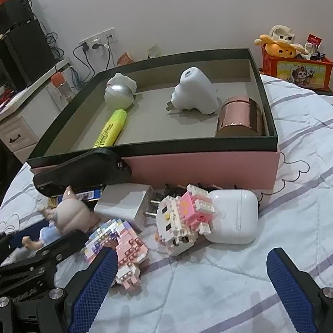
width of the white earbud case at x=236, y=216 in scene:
3.5 cm
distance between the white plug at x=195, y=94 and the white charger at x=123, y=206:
15.6 cm
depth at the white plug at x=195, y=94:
23.2 cm
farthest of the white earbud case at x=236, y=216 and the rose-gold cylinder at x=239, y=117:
The rose-gold cylinder
